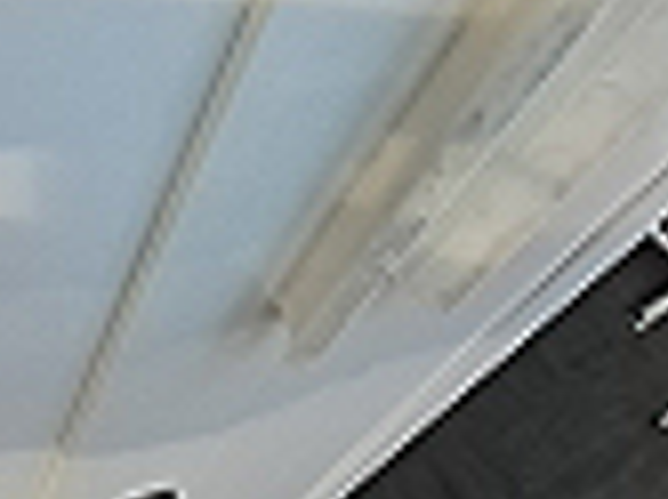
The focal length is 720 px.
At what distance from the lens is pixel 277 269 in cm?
26.9

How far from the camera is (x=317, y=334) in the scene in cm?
26.2

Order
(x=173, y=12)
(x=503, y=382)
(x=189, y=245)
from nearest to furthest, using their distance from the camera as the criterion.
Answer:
(x=173, y=12), (x=189, y=245), (x=503, y=382)

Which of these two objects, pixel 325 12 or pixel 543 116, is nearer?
pixel 325 12

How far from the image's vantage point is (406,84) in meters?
0.214

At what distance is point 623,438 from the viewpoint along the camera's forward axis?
1.643m

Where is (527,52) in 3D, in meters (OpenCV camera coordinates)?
(0.047, -0.048, 0.178)

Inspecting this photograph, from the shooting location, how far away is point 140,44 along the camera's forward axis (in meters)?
0.154

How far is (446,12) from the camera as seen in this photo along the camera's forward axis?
19.1cm

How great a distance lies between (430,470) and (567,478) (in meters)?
0.316

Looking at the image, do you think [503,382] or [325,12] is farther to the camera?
[503,382]

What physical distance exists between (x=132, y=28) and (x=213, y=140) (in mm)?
45

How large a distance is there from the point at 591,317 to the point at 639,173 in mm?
1510

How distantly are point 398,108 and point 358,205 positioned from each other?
3.4 cm

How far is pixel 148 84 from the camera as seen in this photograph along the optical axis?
0.165 meters

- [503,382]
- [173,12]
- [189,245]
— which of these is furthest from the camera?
[503,382]

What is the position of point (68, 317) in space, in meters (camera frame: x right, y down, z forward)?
(-0.085, 0.022, 0.225)

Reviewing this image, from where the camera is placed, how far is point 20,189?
16.8 cm

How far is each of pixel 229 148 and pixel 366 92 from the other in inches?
1.65

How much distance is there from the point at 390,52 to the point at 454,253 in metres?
0.122

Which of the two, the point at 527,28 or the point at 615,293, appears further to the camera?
the point at 615,293

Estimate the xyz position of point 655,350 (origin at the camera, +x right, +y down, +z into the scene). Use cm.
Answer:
(80.8, 25.3, 190.8)

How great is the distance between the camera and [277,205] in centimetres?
23.0
